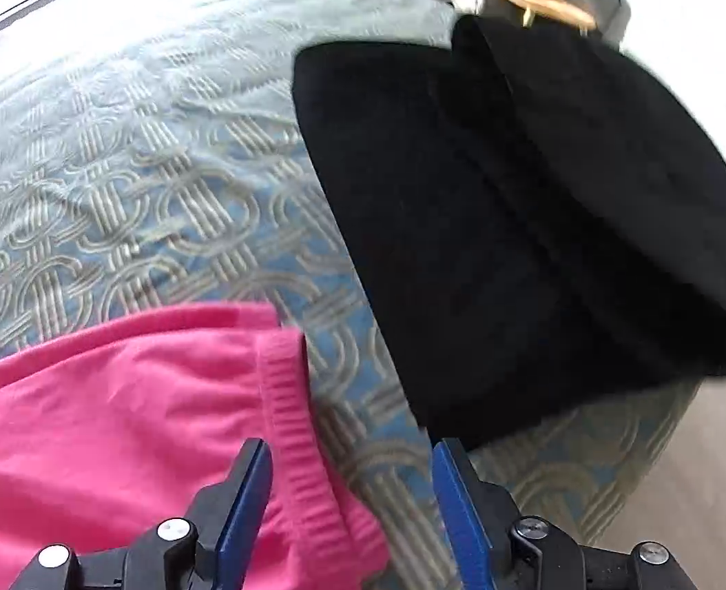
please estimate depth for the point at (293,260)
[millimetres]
The point at (293,260) sits about 231 millimetres away.
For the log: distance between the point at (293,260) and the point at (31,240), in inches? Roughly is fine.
roughly 8 inches
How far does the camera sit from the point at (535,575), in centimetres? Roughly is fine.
Close to 6 centimetres.
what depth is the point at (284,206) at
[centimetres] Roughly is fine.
I'd say 25 centimetres.
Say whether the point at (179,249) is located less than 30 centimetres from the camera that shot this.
yes
